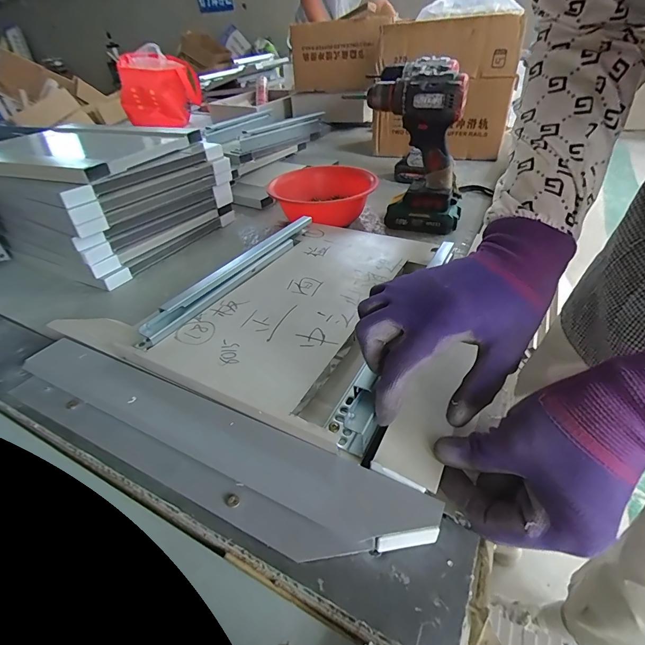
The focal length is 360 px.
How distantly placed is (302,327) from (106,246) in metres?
0.311

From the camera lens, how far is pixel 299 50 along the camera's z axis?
42.36 inches

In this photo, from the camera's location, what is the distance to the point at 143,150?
0.501 meters

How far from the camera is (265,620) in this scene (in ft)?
0.725

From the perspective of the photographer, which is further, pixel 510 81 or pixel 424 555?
pixel 510 81

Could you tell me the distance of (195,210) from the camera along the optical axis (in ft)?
1.928

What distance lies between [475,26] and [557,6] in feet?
2.078

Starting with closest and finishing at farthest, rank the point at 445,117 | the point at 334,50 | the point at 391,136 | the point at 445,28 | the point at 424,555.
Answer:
the point at 424,555, the point at 445,117, the point at 445,28, the point at 391,136, the point at 334,50

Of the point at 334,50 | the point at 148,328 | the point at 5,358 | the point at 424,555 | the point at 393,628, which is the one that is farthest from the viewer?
the point at 334,50

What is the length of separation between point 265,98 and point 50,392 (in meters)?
1.266

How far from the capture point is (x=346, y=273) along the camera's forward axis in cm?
45.0

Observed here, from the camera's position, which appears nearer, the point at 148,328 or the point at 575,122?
the point at 575,122

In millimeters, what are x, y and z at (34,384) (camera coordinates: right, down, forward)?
(-278, 59, 360)

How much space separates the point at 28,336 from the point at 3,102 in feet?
4.002

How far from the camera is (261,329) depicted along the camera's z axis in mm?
369

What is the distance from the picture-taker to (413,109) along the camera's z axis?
51.6 cm

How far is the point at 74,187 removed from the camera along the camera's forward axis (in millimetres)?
426

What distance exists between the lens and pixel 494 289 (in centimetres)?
23.1

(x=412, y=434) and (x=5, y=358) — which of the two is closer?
(x=412, y=434)

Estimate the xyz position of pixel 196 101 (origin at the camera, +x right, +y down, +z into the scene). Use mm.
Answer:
(-436, -768, 1251)

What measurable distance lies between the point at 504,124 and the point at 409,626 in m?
0.960

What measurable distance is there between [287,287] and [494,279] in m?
0.250

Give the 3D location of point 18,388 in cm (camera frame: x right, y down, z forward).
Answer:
(-29.4, 6.4, 36.0)
